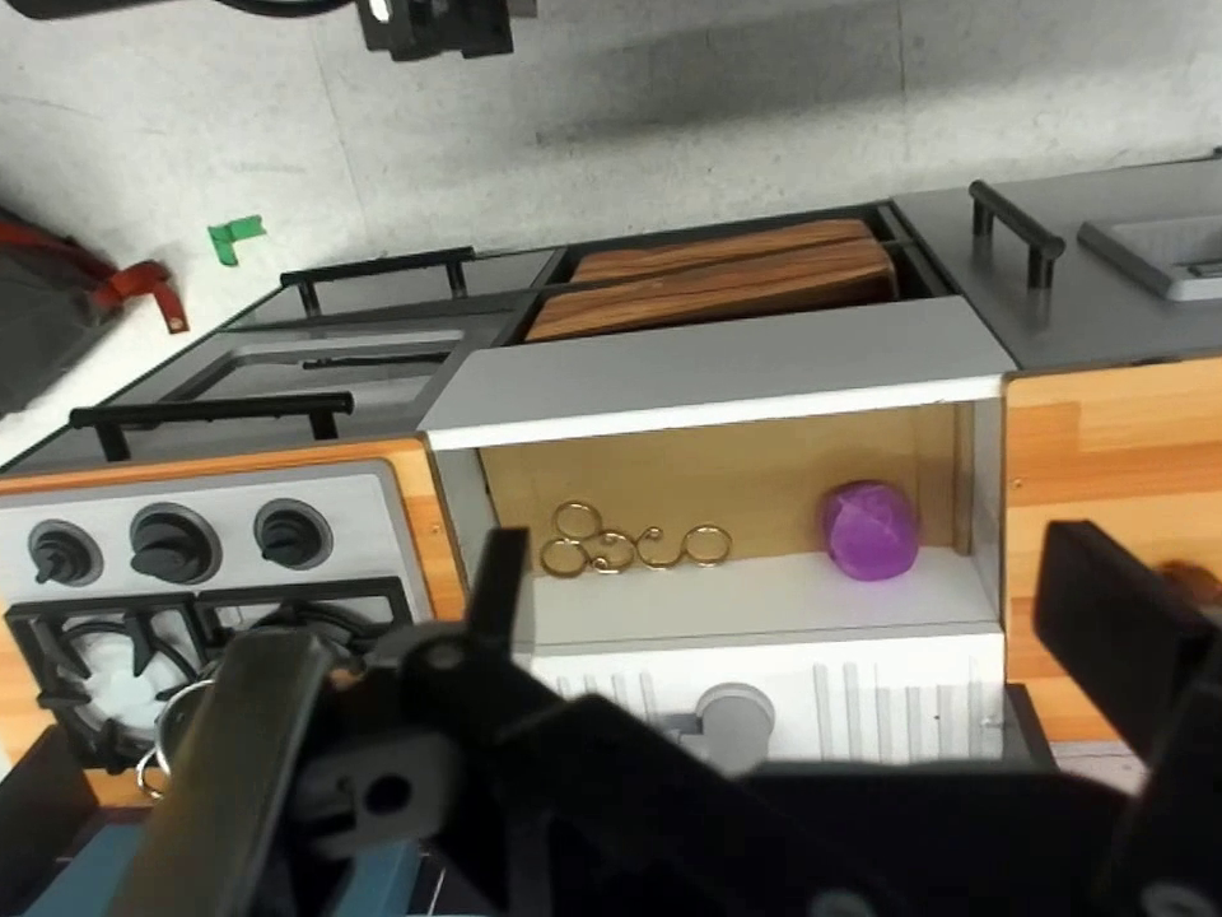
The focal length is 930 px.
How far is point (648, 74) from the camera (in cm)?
101.5
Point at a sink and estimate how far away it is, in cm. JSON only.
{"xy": [733, 611], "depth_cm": 62.7}
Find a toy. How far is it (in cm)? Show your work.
Pixel: (873, 530)
Edges: (864, 480), (876, 581)
Span in the image = sqrt((876 - 864)**2 + (581 - 480)**2) = 102 px
True span ~ 6.8 cm
Distance from the camera = focal length * true span / span in the image = 930 * 6.8 / 102 = 62.0 cm
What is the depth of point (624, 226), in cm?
109.5
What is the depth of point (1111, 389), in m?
0.492
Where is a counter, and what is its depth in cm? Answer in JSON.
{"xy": [1132, 446], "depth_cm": 50.1}
